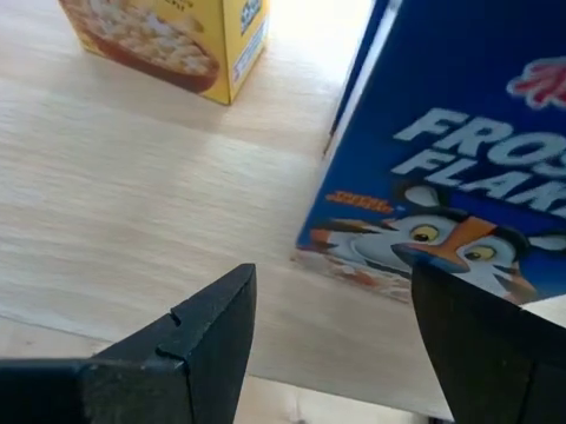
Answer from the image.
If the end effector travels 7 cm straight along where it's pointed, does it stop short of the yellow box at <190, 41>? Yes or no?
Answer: No.
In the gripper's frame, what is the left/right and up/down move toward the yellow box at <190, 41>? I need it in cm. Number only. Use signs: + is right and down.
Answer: (-5, -7)
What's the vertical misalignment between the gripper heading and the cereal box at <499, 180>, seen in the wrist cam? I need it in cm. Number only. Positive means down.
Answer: -4
